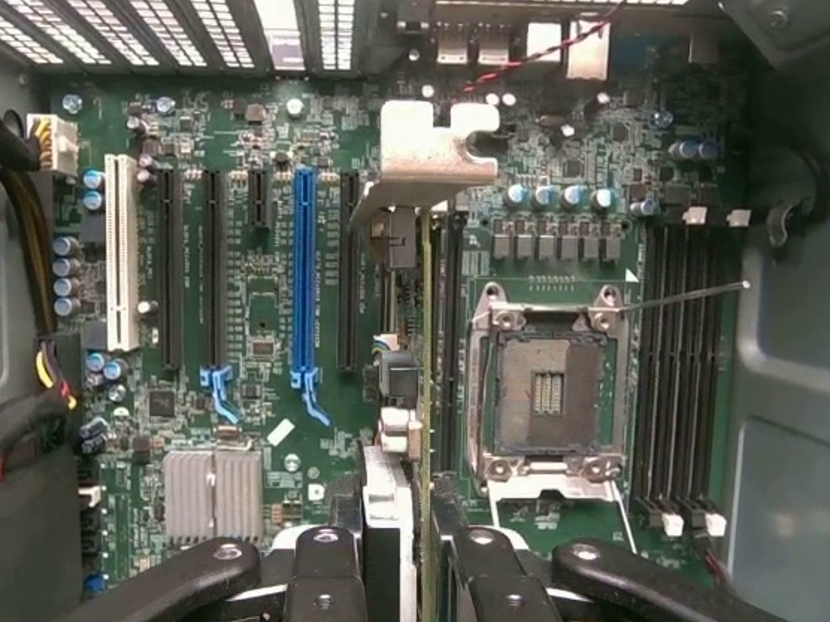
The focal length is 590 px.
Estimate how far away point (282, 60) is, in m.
0.247
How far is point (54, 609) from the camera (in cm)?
23.5
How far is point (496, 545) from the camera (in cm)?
10.7
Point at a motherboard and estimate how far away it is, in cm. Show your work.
Position in the image: (260, 348)
Edges: (61, 318), (733, 310)
Span in the image = sqrt((733 - 61)^2 + (318 - 310)^2) = 672 px
Actual span: about 31.8 cm
Depth = focal length * actual span / span in the image = 590 * 31.8 / 672 = 27.9 cm
